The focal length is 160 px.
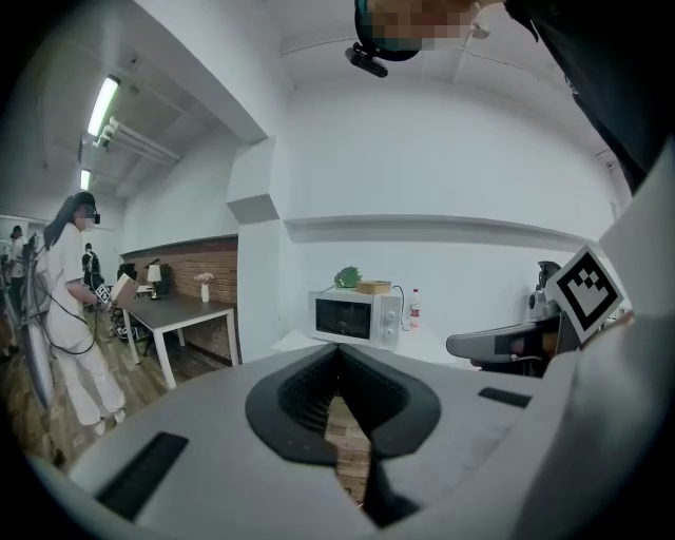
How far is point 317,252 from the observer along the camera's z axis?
123.4cm

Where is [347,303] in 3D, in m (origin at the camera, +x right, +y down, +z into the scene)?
(0.053, 0.155, 0.697)

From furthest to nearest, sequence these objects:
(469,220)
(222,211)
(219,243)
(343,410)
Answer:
(219,243), (222,211), (343,410), (469,220)

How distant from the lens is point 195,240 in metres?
1.47

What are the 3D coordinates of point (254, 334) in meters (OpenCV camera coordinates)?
(-0.647, 0.530, 1.138)

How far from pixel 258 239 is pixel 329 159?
808 millimetres

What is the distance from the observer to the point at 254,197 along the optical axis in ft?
3.22

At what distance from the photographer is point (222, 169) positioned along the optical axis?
132.9cm

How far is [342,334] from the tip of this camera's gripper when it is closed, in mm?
651

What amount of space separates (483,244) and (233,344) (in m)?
2.43

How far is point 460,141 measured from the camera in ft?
2.79

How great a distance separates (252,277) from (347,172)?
3.446 feet

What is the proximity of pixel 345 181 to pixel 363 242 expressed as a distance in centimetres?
45.1

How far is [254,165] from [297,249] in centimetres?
74.2

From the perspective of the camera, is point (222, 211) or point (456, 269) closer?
point (456, 269)

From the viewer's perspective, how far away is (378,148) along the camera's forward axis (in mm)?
980

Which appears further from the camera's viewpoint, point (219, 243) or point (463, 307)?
point (219, 243)

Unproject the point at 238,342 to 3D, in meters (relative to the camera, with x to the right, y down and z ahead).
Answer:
(-1.016, 0.775, 1.433)

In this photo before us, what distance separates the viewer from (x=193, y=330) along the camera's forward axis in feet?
5.24

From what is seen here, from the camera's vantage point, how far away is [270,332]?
1106mm

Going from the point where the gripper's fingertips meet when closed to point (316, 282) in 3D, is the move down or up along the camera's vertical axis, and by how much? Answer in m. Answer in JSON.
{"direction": "down", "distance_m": 0.052}

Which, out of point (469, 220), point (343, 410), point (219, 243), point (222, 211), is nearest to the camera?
point (469, 220)

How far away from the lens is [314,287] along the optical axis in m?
1.24

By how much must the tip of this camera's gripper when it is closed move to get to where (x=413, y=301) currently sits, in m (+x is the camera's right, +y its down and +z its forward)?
(0.530, 0.170, 0.907)

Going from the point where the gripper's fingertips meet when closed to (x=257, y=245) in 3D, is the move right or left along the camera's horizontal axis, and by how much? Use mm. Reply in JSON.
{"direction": "left", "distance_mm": 599}

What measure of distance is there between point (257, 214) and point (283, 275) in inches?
19.83

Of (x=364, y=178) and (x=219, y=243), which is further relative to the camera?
(x=219, y=243)
